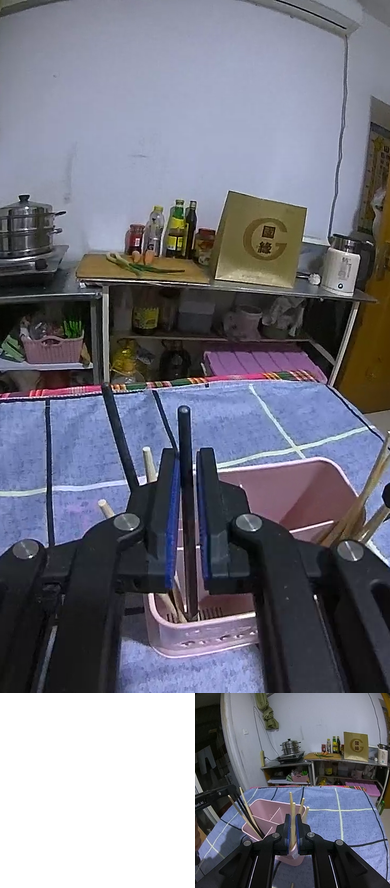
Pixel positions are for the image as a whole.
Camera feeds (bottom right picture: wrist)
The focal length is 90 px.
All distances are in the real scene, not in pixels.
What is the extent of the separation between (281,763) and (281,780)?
275 millimetres

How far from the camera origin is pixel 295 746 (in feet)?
3.78

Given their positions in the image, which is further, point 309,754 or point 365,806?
point 309,754

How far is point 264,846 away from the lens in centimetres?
6.1

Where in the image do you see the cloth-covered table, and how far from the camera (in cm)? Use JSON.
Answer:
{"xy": [352, 820], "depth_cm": 26.4}

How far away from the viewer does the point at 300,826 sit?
0.09 meters

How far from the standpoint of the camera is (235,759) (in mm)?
962

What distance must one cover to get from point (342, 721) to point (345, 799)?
1275 mm

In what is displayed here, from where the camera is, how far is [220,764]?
2.35 m

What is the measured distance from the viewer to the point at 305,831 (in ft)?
0.28

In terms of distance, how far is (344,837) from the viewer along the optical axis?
0.725 ft

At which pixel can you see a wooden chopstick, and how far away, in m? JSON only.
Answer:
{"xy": [293, 811], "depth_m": 0.133}

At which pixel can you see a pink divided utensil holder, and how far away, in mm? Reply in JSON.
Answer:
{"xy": [264, 811], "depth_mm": 256}

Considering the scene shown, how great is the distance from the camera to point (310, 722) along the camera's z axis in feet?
3.64

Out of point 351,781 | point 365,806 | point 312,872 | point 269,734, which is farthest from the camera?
point 269,734

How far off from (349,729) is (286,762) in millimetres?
1074

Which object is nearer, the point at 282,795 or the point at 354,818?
the point at 354,818

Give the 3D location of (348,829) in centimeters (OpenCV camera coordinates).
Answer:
(18.3, 12.6, 24.0)

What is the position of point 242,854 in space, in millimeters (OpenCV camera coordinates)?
(-38, 48, 50)

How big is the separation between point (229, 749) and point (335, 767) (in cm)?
149.4
